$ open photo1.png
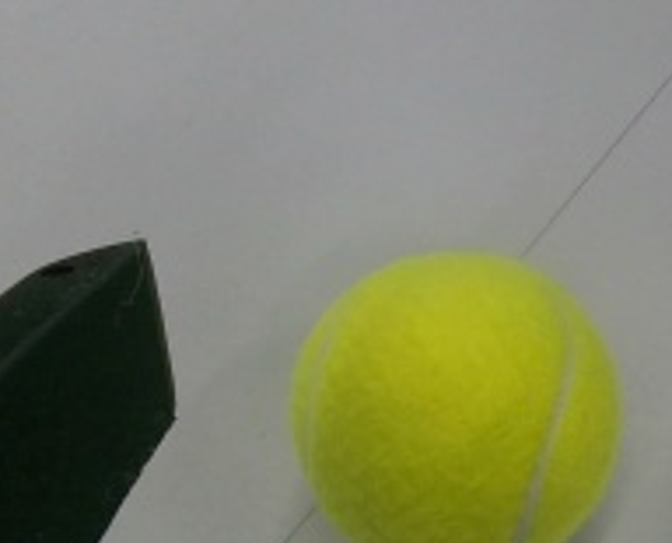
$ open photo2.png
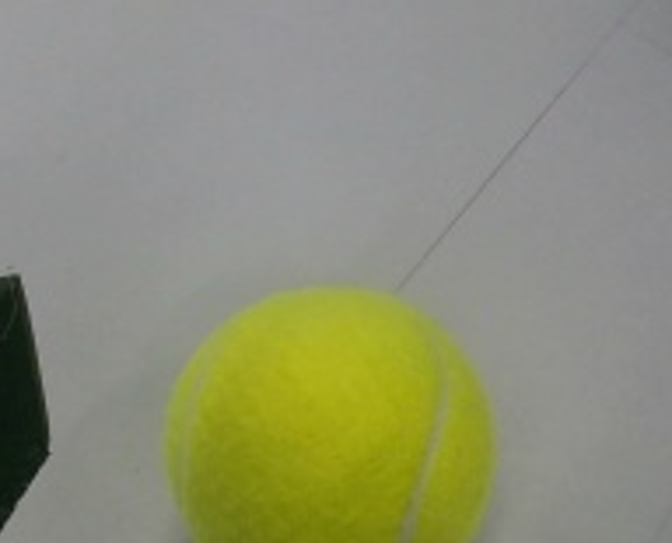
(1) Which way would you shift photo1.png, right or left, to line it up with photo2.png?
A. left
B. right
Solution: A
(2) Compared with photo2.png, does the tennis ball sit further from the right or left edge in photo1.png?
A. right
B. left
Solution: B
